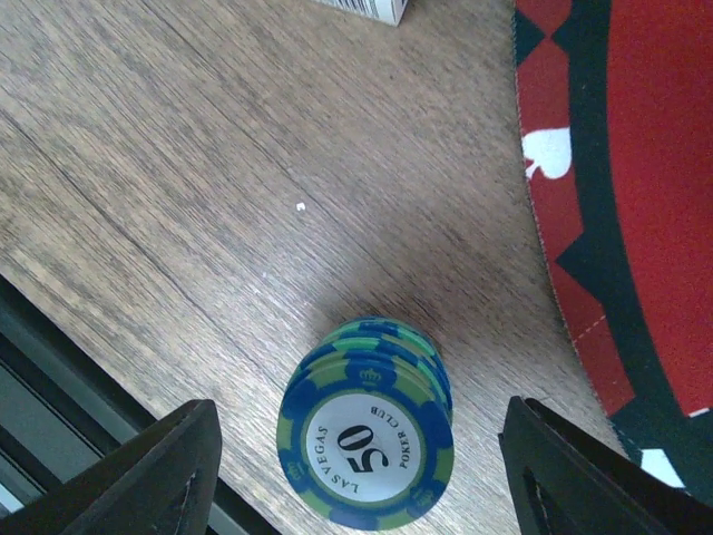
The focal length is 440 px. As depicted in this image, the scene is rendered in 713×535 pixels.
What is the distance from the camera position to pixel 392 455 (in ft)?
0.307

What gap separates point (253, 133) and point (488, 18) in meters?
0.074

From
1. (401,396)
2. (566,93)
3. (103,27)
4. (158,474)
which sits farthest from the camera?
(103,27)

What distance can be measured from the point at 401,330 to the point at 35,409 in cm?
14.1

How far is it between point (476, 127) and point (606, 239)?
4.7 centimetres

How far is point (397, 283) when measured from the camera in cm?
13.1

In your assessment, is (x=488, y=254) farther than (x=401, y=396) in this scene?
Yes

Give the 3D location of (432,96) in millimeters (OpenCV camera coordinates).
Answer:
(22, -48, 122)

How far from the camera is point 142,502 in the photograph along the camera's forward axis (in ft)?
0.205

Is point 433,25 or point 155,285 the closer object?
point 433,25

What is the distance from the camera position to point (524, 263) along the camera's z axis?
12.4 cm

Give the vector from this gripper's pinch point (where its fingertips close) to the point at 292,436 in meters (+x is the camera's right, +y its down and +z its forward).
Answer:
(-0.016, 0.004, 0.003)

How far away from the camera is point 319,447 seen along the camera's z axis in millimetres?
97

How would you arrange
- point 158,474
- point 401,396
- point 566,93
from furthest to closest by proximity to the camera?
1. point 566,93
2. point 401,396
3. point 158,474

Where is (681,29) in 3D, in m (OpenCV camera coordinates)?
(0.082, -0.060, 0.108)

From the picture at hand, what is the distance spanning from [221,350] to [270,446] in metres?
0.036

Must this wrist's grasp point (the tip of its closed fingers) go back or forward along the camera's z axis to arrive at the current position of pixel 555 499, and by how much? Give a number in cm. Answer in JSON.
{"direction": "back", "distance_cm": 2.5}

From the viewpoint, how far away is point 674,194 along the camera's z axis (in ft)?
0.369

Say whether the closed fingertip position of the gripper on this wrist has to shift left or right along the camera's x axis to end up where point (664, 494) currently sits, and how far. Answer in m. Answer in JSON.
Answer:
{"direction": "right", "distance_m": 0.039}

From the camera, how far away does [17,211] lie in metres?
0.151

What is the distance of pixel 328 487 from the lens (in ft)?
0.322

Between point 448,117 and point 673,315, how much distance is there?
0.081m

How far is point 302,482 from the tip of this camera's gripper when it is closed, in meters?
0.020

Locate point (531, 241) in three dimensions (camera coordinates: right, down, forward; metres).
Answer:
(0.050, -0.007, 0.123)

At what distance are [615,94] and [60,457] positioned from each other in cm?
21.5

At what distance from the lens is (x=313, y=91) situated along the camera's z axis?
128 mm

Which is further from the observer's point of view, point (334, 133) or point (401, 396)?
point (334, 133)
